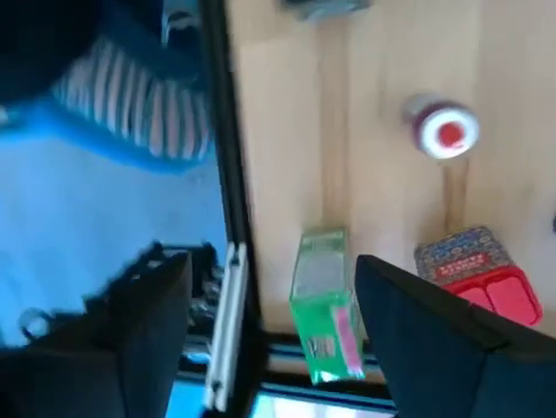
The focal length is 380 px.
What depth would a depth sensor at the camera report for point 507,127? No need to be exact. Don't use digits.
Thirty-one centimetres
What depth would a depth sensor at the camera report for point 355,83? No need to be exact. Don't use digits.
Thirty-two centimetres
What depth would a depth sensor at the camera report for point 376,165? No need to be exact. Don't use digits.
Thirty-four centimetres
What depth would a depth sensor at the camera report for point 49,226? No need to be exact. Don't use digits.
One hundred twenty-six centimetres
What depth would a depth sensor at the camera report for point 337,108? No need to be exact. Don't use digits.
Thirty-three centimetres
